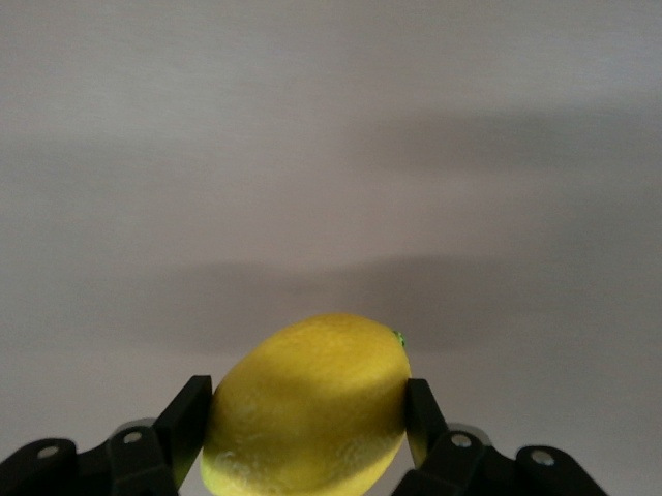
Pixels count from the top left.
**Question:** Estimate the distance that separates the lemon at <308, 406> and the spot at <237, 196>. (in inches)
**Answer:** 6.3 inches

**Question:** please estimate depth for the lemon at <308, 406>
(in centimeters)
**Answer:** 12.6 centimeters

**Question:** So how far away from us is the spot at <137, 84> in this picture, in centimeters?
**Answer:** 23.4 centimeters

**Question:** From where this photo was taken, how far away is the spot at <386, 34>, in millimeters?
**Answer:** 217 millimeters

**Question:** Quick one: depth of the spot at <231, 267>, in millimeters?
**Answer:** 267 millimeters

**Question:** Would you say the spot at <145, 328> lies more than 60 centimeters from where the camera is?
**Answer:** No

